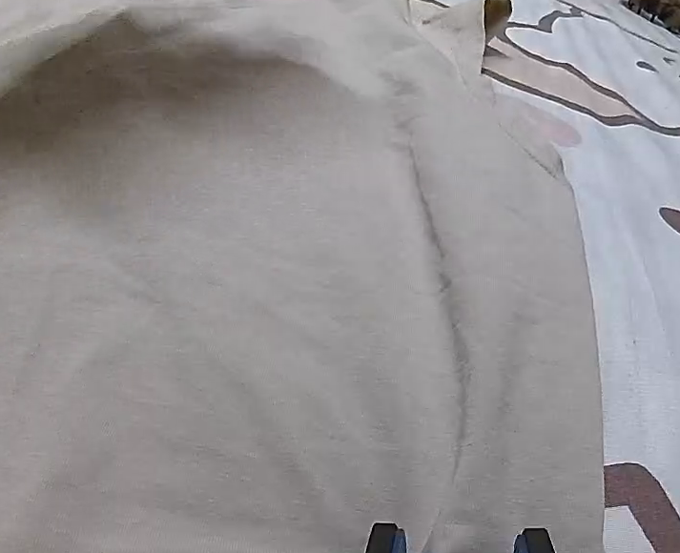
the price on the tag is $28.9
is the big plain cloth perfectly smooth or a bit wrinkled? a bit wrinkled
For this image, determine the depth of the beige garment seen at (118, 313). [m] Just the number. 0.149
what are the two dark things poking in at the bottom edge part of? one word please gripper
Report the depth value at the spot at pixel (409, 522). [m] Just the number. 0.111
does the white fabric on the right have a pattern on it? yes, it does
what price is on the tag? the tag says $28.9.
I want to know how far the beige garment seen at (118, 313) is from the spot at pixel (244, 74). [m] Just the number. 0.136
